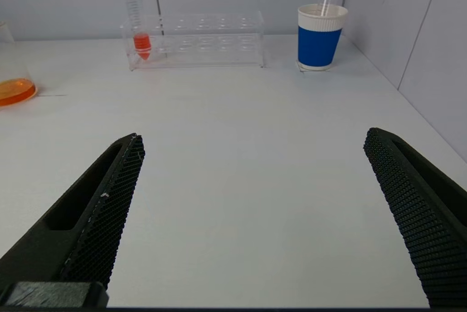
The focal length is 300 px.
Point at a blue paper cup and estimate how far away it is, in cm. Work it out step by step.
Pixel: (318, 27)
Edges: (322, 16), (322, 70)
Apparent size = 70 - 16 = 54 px
Actual size ≈ 8.8 cm
Distance = focal length · actual size / apparent size = 300 · 8.8 / 54 = 48.9 cm
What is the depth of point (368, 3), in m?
0.528
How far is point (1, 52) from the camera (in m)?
0.402
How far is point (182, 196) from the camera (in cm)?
28.7
